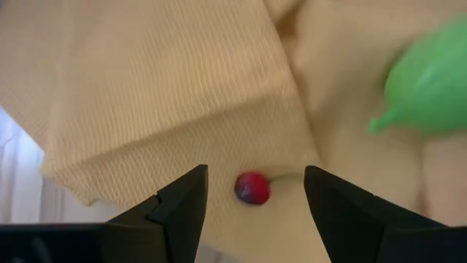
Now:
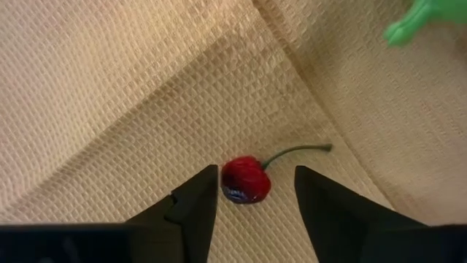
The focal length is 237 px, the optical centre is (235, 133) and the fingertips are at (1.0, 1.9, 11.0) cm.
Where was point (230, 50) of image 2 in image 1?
[271, 103]
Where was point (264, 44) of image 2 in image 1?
[294, 106]
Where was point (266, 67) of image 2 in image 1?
[290, 119]
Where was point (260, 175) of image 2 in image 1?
[266, 187]
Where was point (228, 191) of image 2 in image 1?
[241, 191]
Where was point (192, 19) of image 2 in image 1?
[253, 77]
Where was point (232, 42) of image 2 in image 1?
[274, 98]
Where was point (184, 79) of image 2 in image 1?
[235, 111]
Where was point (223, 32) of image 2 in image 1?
[270, 91]
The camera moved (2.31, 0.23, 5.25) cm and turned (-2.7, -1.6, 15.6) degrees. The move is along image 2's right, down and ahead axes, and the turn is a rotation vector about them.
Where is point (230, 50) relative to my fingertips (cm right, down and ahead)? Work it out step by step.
Match in image 1: (271, 103)
Lens distortion: small
Corrected for the turn = (271, 103) rotated by (2.7, 1.6, -15.6) degrees = (267, 82)
Shift in x = 267 - 230 = 37 px
Pixels from centre = 267 - 235 = 32 px
Depth = (focal length × move right - pixels from centre × move ahead) / shift = (237 × 2.31 - 32 × 5.25) / 37 = (547.47 - 168) / 37 = 379.47 / 37 = 10.3 cm
Right of the camera = (x - centre x) × depth / focal length = (230 - 235) × 10.3 / 237 = -0.2 cm
Down from the camera = (y - centre y) × depth / focal length = (50 - 133) × 10.3 / 237 = -3.6 cm
From the fingertips = (right, down, depth) - fingertips = (-0.2, -3.6, 10.3) - (1.0, 1.9, 11.0) = (-1.2, -5.5, -0.7) cm
Would the fingertips close on that exact spot? no
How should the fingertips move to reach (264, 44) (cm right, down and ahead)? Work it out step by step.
Match in image 1: (294, 106)
Lens distortion: small
Corrected for the turn = (294, 106) rotated by (2.7, 1.6, -15.6) degrees = (290, 78)
Shift in y = 78 - 44 = 34 px
Pixels from centre = 78 - 133 = -55 px
Depth = (focal length × move down - pixels from centre × move ahead) / shift = (237 × 0.23 - (-55) × 5.25) / 34 = (54.51 - (-288.75)) / 34 = 343.26 / 34 = 10.1 cm
Right of the camera = (x - centre x) × depth / focal length = (264 - 235) × 10.1 / 237 = 1.2 cm
Down from the camera = (y - centre y) × depth / focal length = (44 - 133) × 10.1 / 237 = -3.8 cm
From the fingertips = (right, down, depth) - fingertips = (1.2, -3.8, 10.1) - (1.0, 1.9, 11.0) = (0.2, -5.7, -0.9) cm
Would the fingertips close on that exact spot? no
